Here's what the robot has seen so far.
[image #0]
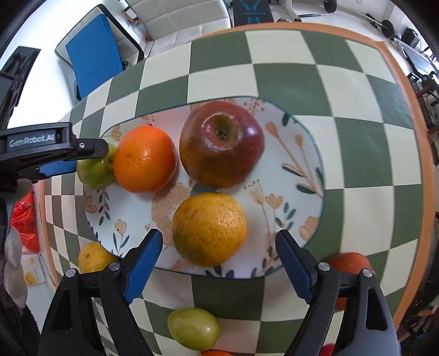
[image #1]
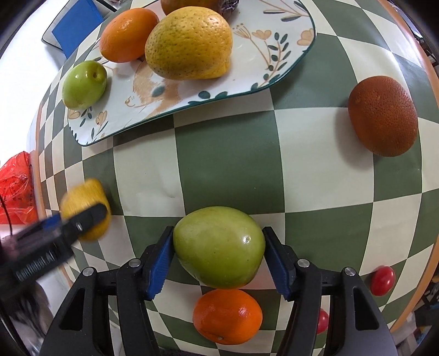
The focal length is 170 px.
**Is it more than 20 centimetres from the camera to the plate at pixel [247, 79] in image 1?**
No.

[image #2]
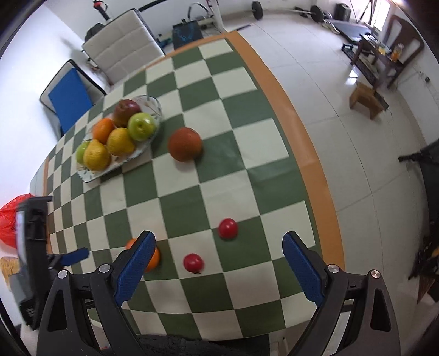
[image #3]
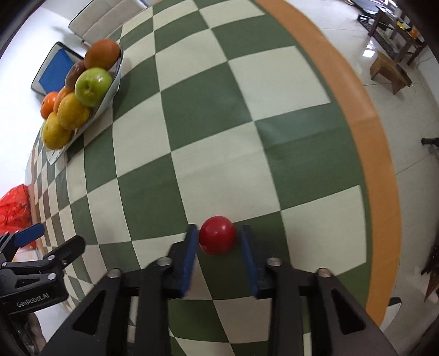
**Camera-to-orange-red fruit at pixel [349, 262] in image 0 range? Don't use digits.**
Ten centimetres.

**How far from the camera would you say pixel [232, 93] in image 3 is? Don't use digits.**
Fourteen centimetres.

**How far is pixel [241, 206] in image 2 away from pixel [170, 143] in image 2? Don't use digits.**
Fifteen centimetres.

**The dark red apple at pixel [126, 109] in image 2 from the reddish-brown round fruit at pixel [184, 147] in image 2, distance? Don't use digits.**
Sixteen centimetres.

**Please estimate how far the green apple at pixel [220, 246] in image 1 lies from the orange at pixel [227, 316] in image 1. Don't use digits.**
Seven centimetres.

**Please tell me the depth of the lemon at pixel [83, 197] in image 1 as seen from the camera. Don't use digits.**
Twelve centimetres.

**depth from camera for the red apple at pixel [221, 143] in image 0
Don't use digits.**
Ten centimetres.

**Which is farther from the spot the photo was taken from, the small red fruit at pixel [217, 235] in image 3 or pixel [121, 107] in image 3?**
Pixel [121, 107] in image 3.

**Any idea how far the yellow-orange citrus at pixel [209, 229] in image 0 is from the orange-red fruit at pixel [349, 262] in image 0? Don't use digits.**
Twelve centimetres.

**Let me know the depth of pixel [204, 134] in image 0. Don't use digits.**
Ten centimetres.

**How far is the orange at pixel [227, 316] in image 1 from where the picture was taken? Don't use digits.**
Ten centimetres.

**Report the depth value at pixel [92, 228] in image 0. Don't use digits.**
Seventeen centimetres.

